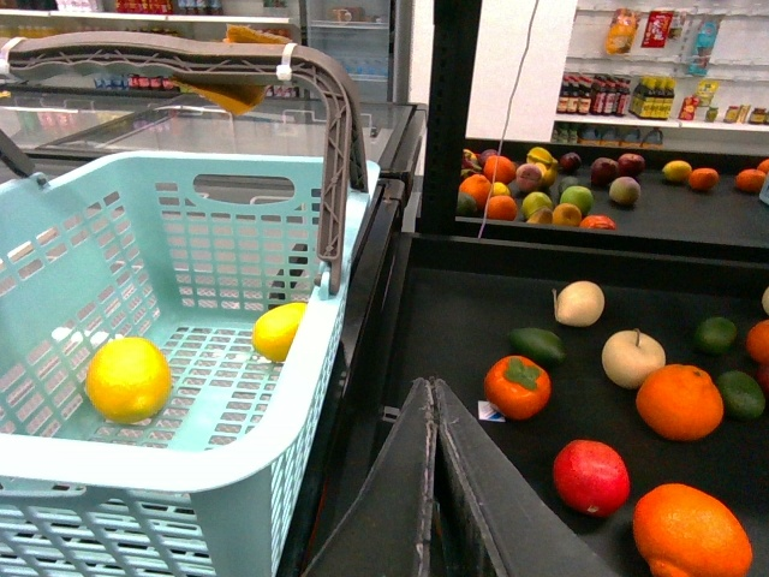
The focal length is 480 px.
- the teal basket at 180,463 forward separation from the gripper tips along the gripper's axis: 35 millimeters
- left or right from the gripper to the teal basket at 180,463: Left
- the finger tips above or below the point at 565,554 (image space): Above
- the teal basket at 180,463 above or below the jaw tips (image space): Below
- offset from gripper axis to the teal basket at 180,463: Left: 79 millimeters; down: 63 millimeters
